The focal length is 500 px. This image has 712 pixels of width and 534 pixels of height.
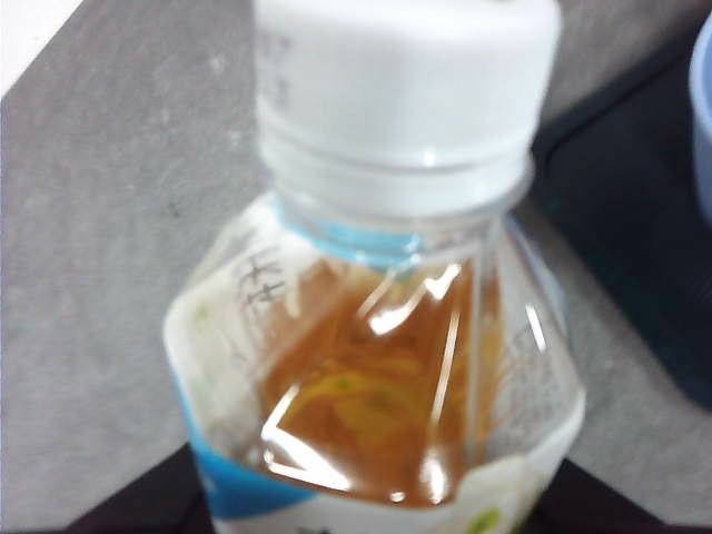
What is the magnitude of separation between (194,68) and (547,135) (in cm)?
29.8

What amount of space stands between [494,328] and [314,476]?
185 mm

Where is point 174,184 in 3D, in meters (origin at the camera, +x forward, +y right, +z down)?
(0.407, -0.153, -0.068)

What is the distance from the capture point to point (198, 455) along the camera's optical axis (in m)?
0.09

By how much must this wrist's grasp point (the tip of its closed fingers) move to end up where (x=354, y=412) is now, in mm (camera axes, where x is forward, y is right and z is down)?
(-1, -3, 5)

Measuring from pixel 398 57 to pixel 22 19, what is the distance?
0.41m

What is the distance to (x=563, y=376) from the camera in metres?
0.25

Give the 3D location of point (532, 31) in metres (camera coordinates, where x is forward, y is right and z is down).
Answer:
(0.284, 0.094, -0.133)

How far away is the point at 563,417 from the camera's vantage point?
24.1 cm

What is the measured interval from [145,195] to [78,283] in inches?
4.02

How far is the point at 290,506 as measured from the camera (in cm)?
6.0

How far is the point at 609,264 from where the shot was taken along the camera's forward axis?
0.24 m

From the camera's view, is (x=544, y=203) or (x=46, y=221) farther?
(x=46, y=221)

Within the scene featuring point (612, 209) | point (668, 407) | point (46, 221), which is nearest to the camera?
point (668, 407)

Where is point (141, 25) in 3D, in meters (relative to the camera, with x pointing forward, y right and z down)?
(0.467, -0.205, -0.224)

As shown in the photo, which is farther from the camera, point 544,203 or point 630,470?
point 544,203

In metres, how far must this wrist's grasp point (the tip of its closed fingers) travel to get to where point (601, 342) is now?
0.17

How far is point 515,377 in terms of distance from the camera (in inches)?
9.20

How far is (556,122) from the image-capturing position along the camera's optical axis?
0.886 feet

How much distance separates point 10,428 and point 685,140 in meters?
0.56

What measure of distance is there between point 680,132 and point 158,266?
0.36m

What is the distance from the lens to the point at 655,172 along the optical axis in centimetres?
24.3

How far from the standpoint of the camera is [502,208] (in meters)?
0.28

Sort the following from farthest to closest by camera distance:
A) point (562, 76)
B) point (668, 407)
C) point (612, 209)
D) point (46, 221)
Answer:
1. point (46, 221)
2. point (562, 76)
3. point (612, 209)
4. point (668, 407)

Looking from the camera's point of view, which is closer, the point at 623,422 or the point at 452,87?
the point at 623,422

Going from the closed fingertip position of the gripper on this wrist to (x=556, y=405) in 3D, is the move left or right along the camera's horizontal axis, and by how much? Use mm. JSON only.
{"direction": "right", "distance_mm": 91}

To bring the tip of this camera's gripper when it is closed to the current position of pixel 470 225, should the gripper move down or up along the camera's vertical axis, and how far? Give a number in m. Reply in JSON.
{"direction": "up", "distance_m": 0.054}
